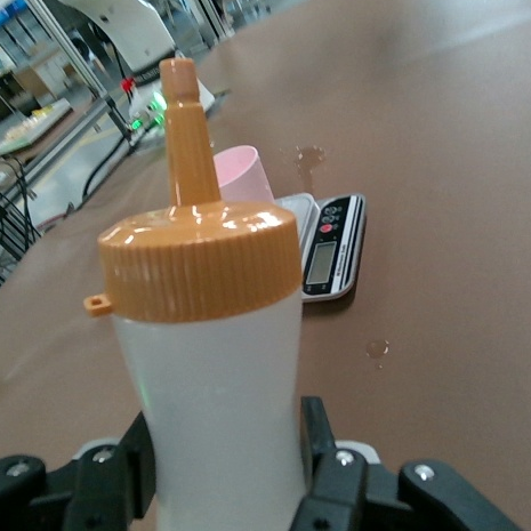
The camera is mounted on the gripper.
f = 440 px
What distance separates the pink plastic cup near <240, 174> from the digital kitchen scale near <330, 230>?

About 0.113m.

